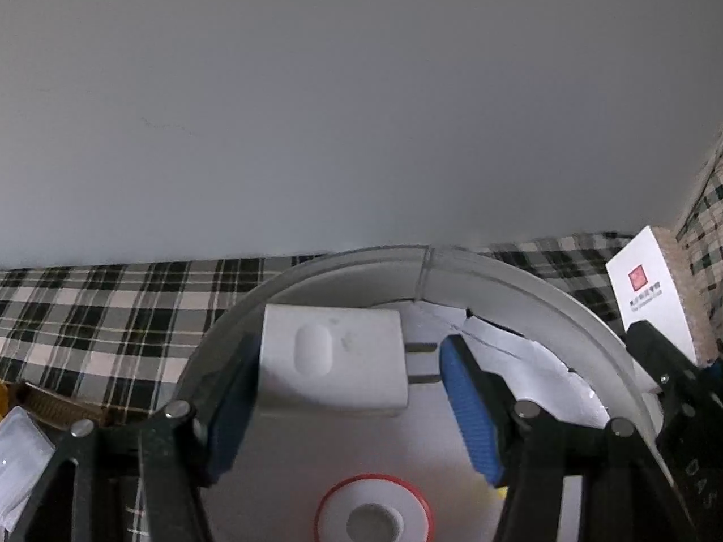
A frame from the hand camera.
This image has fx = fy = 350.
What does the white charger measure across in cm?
4.6 cm

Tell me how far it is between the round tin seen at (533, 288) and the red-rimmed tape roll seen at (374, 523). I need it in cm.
18.1 cm

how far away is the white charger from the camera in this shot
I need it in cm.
10.3 cm

